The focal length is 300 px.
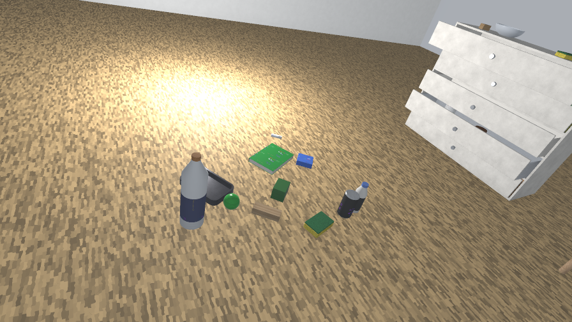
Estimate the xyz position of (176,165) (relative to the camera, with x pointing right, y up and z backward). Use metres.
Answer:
(-0.505, -0.019, -1.401)

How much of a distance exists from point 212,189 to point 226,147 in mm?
342

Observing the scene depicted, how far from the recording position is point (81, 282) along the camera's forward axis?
0.886 m

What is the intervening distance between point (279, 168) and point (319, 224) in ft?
1.367

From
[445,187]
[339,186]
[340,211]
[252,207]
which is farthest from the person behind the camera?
[445,187]

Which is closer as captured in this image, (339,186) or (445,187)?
(339,186)

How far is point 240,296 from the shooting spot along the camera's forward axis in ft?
3.154

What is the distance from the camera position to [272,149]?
1644 mm

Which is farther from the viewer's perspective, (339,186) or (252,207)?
(339,186)

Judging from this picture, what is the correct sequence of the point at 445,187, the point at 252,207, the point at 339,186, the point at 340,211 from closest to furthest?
the point at 252,207, the point at 340,211, the point at 339,186, the point at 445,187

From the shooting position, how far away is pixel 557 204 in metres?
1.914

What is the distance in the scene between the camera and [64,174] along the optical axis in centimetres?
120.3

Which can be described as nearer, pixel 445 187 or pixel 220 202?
pixel 220 202

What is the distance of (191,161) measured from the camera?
38.88 inches

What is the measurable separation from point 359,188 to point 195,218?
70.8 centimetres

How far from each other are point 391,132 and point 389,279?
1.326 metres

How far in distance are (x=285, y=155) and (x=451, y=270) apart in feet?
3.018

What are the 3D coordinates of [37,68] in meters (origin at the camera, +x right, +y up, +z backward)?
(-1.502, 0.561, -1.833)

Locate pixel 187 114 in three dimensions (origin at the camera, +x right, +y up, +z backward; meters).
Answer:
(-0.582, 0.277, -1.793)

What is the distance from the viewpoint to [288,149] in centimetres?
172.5

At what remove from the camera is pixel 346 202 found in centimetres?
131.8

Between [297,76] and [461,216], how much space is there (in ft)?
5.820

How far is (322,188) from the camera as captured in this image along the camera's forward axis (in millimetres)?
1504
